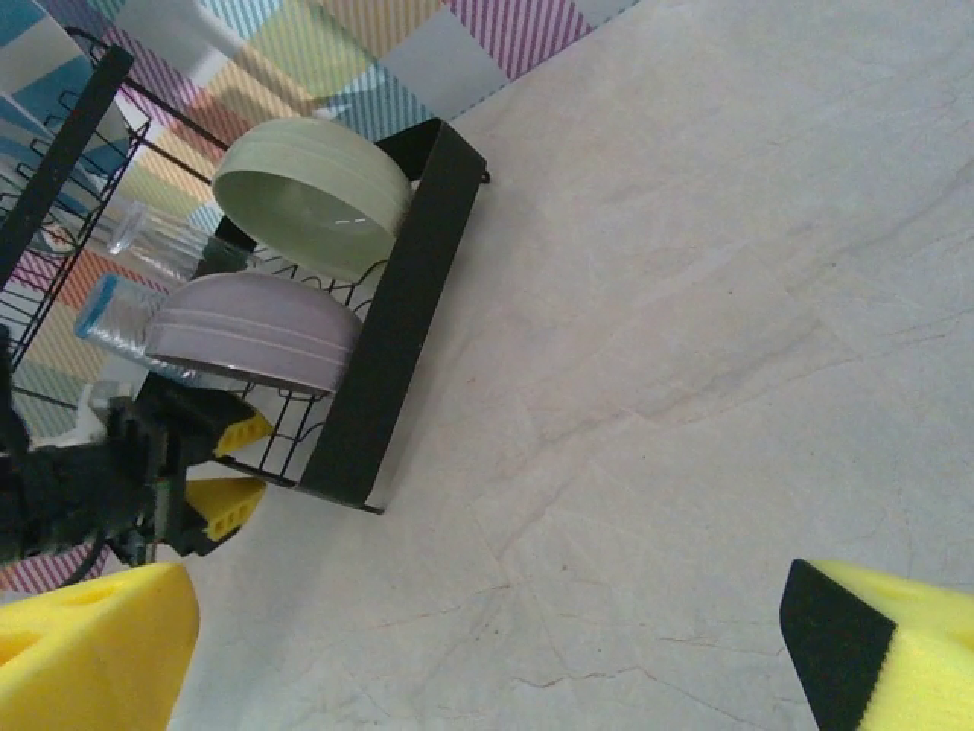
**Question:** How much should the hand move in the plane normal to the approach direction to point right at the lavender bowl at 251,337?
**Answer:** 5.4 inches to the left; 2.6 inches down.

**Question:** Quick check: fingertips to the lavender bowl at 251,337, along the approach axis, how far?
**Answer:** 10.1 inches.

